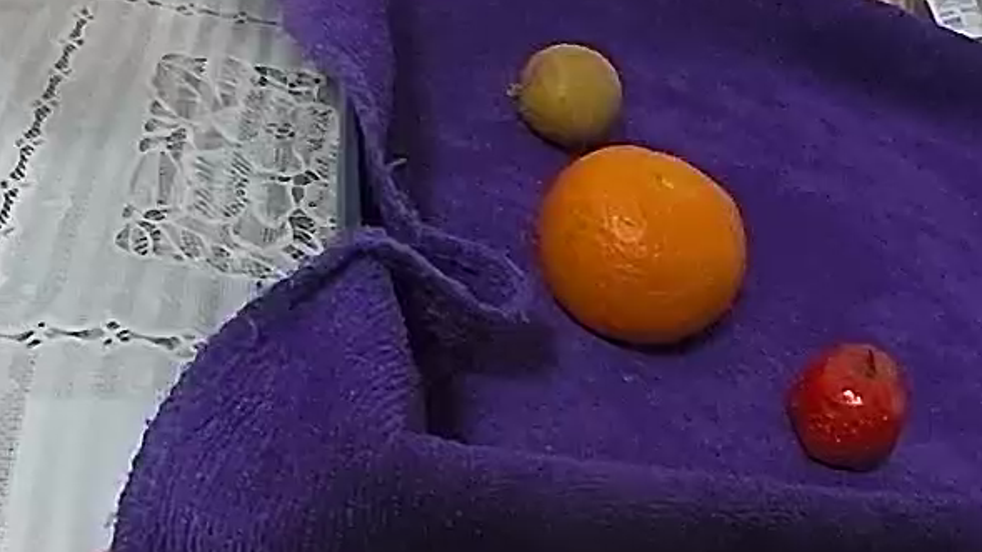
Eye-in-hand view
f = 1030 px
- the orange at [642, 242] real width (cm): 4.1
- the small brownish-green round fruit at [567, 92] vs the orange at [642, 242] nearer: orange
- distance from camera to the purple towel (cm): 12.2
